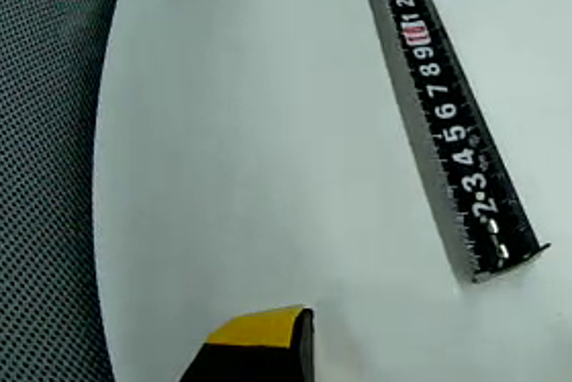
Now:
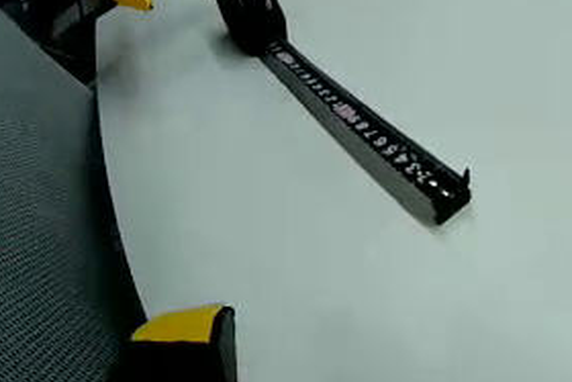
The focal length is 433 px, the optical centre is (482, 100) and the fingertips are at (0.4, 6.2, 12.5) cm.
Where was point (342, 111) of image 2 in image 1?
[411, 31]
